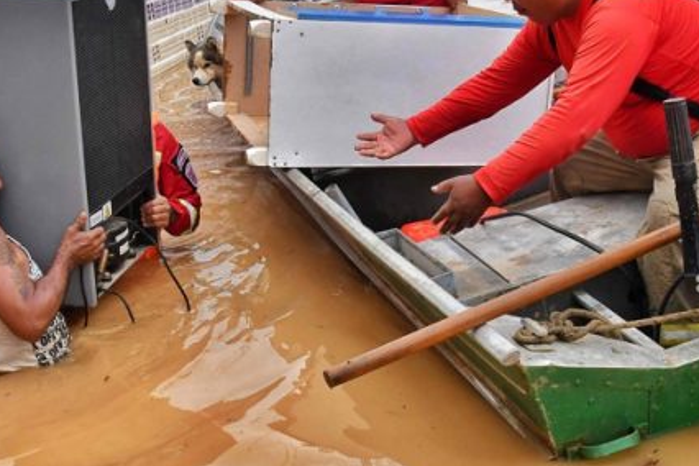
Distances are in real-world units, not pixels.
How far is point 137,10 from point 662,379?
8.56 feet

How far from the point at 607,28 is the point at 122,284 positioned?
2.75 metres

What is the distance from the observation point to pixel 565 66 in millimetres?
3696

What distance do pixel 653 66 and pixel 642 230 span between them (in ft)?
1.91

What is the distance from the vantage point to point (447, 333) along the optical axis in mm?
2731

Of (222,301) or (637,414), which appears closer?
(637,414)

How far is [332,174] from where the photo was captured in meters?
4.99

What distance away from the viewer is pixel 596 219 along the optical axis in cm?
390

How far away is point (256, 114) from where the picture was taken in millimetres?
6021

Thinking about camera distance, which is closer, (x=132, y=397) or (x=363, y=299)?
(x=132, y=397)

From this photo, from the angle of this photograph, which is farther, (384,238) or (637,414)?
(384,238)

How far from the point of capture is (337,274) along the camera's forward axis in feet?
15.9

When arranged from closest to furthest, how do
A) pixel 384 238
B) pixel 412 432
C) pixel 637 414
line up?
1. pixel 637 414
2. pixel 412 432
3. pixel 384 238

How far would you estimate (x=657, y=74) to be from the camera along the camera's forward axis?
126 inches

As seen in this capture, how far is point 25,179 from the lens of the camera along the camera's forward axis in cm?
376

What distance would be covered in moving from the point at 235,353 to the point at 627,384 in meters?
1.82

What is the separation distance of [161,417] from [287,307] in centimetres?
108

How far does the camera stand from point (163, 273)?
16.3 feet

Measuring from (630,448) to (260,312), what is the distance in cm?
201

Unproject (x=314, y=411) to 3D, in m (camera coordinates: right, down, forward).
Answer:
(-0.12, 0.63, 3.50)

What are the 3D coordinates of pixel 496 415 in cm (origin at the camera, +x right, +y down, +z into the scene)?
(50, 62, 332)

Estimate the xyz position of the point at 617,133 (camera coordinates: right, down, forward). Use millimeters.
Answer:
(979, -362, 3514)

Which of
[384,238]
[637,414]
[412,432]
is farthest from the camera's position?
[384,238]
